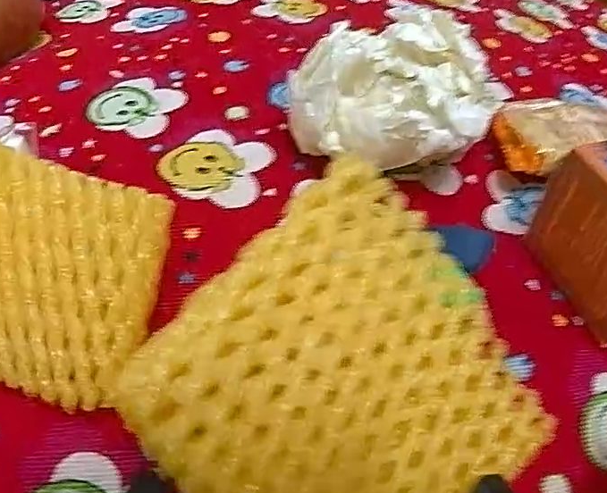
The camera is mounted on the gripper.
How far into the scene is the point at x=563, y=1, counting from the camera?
36.2 cm, roughly.
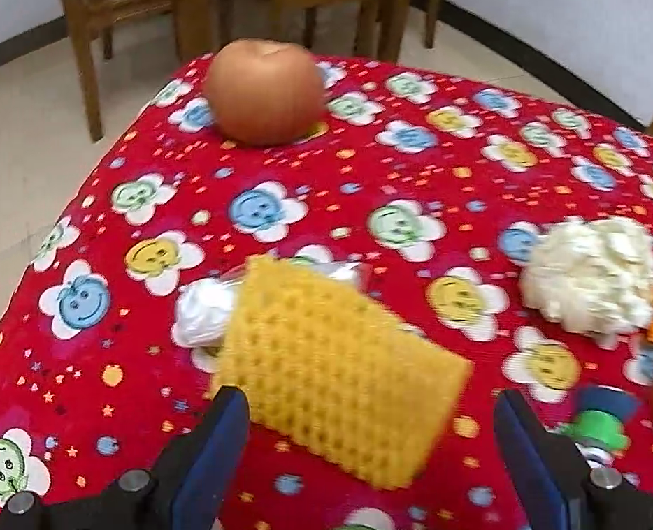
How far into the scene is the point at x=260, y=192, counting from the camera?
23.3 cm, roughly.
